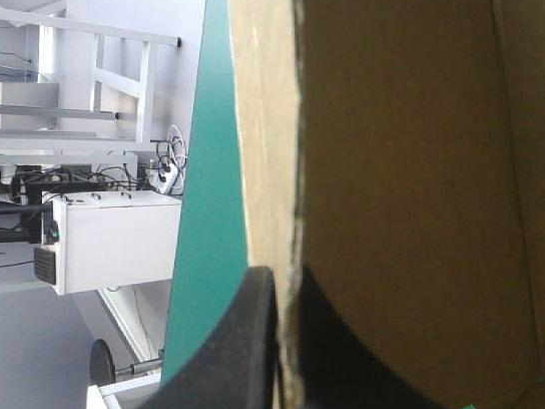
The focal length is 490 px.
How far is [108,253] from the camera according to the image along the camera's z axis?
2.202m

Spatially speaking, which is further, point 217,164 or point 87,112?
point 87,112

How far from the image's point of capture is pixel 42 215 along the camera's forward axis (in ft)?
7.479

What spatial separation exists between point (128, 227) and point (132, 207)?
0.300 ft

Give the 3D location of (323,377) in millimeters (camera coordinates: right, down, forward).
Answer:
(7, 25, 74)

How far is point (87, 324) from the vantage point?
3393 mm

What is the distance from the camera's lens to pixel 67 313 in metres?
3.447

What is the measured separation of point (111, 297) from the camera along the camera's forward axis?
10.909ft

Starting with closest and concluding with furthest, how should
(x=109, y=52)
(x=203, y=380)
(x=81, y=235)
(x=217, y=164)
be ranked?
1. (x=203, y=380)
2. (x=217, y=164)
3. (x=81, y=235)
4. (x=109, y=52)

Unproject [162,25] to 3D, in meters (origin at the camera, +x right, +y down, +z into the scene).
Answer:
(-0.560, -0.914, 2.484)

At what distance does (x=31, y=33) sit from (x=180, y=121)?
2653 mm

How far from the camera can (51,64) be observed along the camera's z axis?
12.319 feet

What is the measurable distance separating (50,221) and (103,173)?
0.643m

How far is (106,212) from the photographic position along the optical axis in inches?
84.96

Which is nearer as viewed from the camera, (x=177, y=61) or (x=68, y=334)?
(x=177, y=61)

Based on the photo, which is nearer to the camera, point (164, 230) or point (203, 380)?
point (203, 380)

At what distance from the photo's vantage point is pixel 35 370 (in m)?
2.907

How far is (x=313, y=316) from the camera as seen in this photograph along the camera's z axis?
9.2 cm

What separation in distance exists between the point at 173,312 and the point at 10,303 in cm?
327.4

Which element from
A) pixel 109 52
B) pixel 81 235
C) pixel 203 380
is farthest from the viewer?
pixel 109 52

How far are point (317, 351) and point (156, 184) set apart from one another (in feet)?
8.468

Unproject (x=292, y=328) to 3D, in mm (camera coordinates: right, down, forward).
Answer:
(4, 22, 91)

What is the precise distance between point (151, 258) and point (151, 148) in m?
0.586
